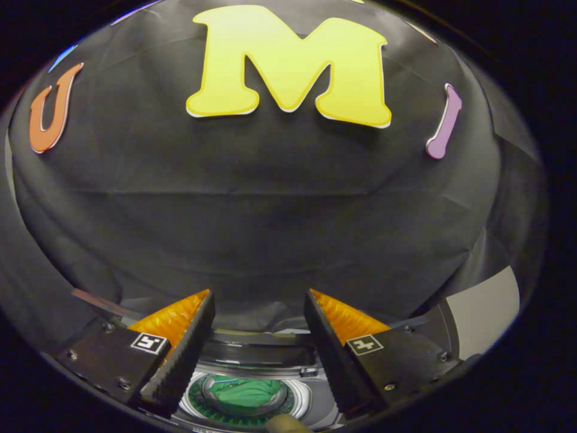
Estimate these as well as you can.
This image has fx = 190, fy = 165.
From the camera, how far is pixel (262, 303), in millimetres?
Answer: Approx. 739 mm
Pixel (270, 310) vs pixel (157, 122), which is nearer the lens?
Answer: Pixel (157, 122)
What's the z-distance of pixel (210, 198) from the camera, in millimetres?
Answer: Approx. 386 mm
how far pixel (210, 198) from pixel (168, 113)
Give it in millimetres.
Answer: Approx. 223 mm
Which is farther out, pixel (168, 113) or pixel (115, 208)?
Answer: Pixel (115, 208)
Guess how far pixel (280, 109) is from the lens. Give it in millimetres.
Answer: Approx. 289 mm
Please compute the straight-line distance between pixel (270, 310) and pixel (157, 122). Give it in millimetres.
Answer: Approx. 861 mm
